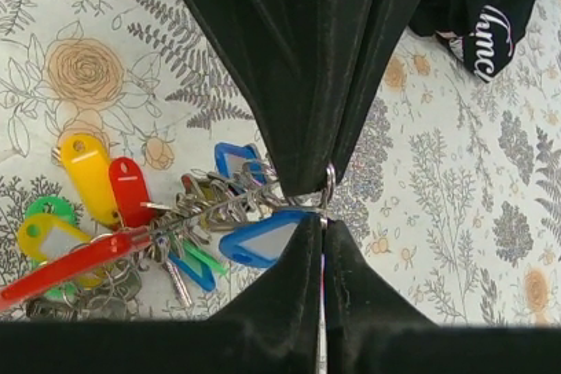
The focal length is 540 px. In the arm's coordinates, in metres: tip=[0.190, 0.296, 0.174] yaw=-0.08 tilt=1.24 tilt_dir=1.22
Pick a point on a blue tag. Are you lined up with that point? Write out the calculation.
Blue tag: pixel (256, 246)
Where the gripper would land if it went straight down: (131, 269)
Gap right in the image ~ -0.008 m (measured in the arm's xy plane; from this camera angle, the point appears right of the landing spot)
Gap up in the image ~ -0.003 m
Image right, in the arm's axes = (cos(yaw), sin(yaw)) = (cos(-0.08), sin(-0.08)) = (0.997, -0.080)
Image up, in the arm's axes = (-sin(yaw), cos(yaw)) = (0.080, 0.997)
Move = gap right * image right + gap up * image up = -0.008 * (0.997, -0.080) + (-0.003) * (0.080, 0.997) = (-0.008, -0.002) m
Goal = tip + move = (0.190, 0.296) + (-0.008, -0.002) = (0.182, 0.294) m
Length of the move = sqrt((-0.008)**2 + (-0.002)**2) = 0.008 m
Lined up (within 0.02 m)? 0.008 < 0.02, so yes
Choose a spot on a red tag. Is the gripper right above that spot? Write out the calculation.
Red tag: pixel (124, 172)
Where the gripper would land if it went straight down: (131, 269)
Gap right in the image ~ -0.010 m
Gap up in the image ~ 0.048 m
Image right, in the arm's axes = (cos(yaw), sin(yaw)) = (cos(-0.08), sin(-0.08)) = (0.997, -0.080)
Image up, in the arm's axes = (-sin(yaw), cos(yaw)) = (0.080, 0.997)
Move = gap right * image right + gap up * image up = -0.010 * (0.997, -0.080) + 0.048 * (0.080, 0.997) = (-0.006, 0.049) m
Goal = tip + move = (0.190, 0.296) + (-0.006, 0.049) = (0.184, 0.345) m
Length of the move = sqrt((-0.006)**2 + 0.049**2) = 0.049 m
Lined up (within 0.02 m)? 0.049 >= 0.02, so no
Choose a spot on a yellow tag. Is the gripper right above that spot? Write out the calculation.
Yellow tag: pixel (84, 158)
Where the gripper would land if it went straight down: (131, 269)
Gap right in the image ~ -0.028 m
Gap up in the image ~ 0.054 m
Image right, in the arm's axes = (cos(yaw), sin(yaw)) = (cos(-0.08), sin(-0.08)) = (0.997, -0.080)
Image up, in the arm's axes = (-sin(yaw), cos(yaw)) = (0.080, 0.997)
Move = gap right * image right + gap up * image up = -0.028 * (0.997, -0.080) + 0.054 * (0.080, 0.997) = (-0.024, 0.056) m
Goal = tip + move = (0.190, 0.296) + (-0.024, 0.056) = (0.166, 0.352) m
Length of the move = sqrt((-0.024)**2 + 0.056**2) = 0.061 m
Lined up (within 0.02 m)? 0.061 >= 0.02, so no
